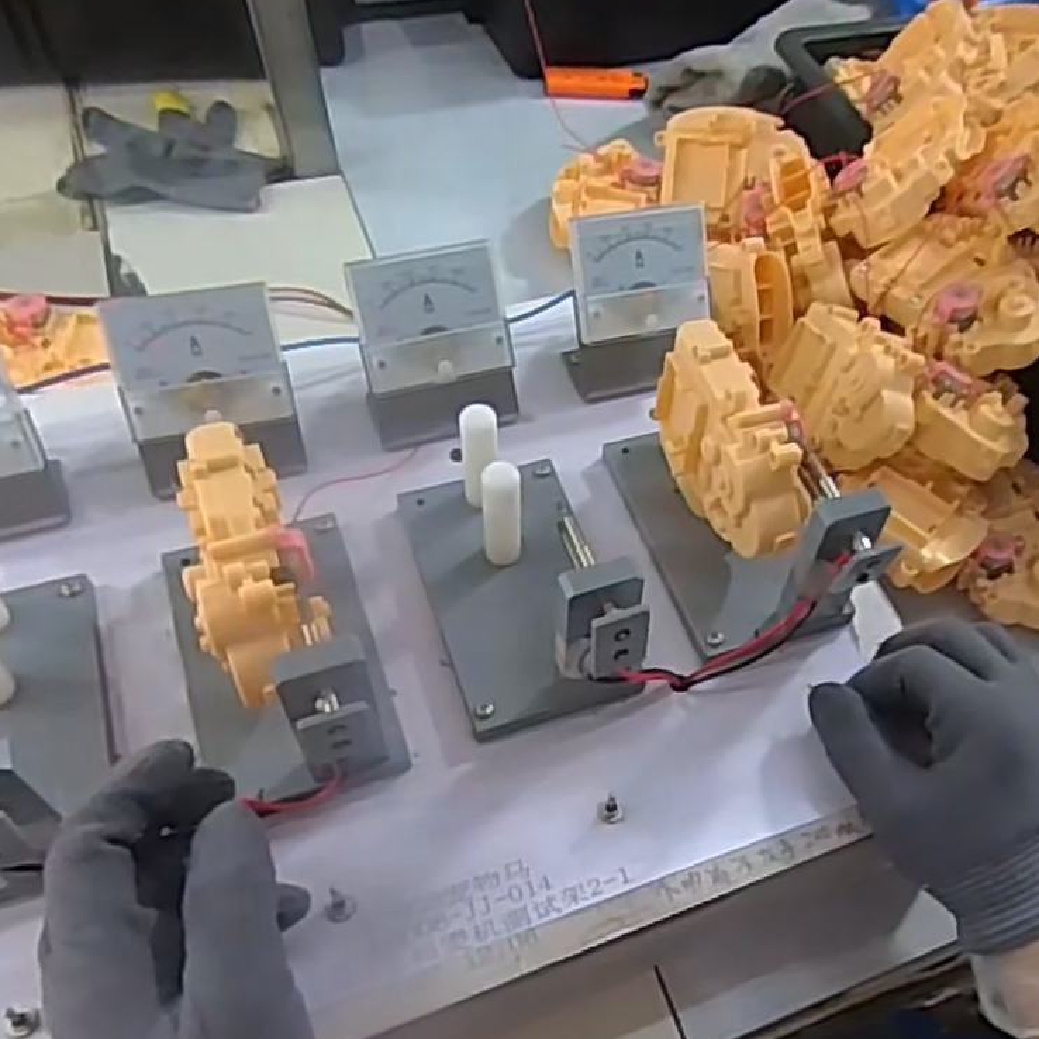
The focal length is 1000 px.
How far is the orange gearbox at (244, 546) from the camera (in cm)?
33.7
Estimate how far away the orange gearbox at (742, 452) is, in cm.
41.5
